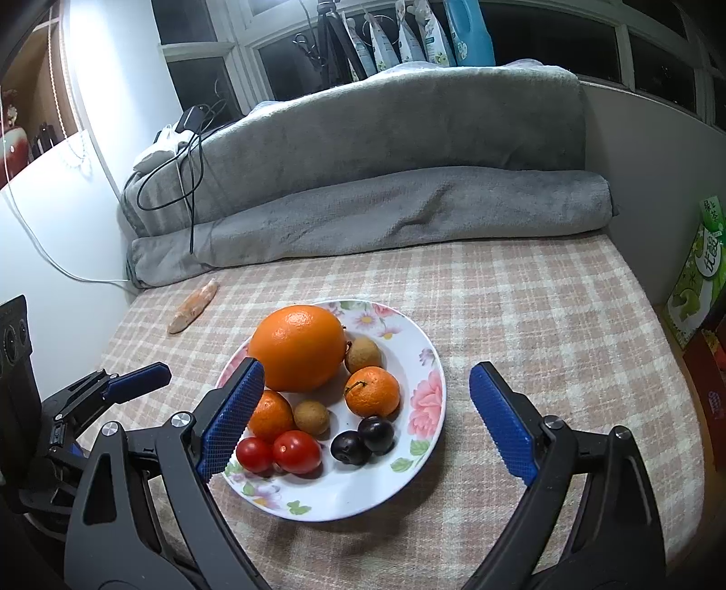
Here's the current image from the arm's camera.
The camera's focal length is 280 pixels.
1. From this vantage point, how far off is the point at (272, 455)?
~0.148 metres
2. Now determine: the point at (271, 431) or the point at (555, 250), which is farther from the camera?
the point at (555, 250)
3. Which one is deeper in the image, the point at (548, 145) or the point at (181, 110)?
the point at (181, 110)
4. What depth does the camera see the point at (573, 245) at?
~0.259 metres
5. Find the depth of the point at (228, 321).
~0.312 metres
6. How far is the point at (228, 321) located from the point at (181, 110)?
~0.680 metres
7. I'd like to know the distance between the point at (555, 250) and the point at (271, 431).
~0.325 metres
